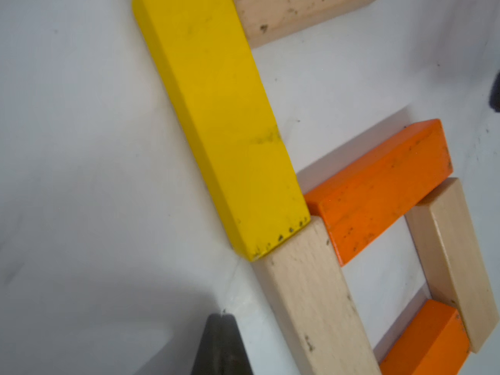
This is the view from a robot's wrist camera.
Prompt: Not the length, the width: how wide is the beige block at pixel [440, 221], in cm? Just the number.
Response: 3.2

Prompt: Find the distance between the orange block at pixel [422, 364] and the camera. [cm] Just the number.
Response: 12.6

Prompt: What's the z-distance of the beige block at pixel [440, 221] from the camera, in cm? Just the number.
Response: 12.9

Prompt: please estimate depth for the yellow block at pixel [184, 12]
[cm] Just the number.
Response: 7.7

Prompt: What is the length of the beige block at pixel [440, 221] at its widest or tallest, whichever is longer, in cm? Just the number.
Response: 9.1

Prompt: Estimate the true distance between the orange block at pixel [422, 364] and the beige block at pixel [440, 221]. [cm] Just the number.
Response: 6.6

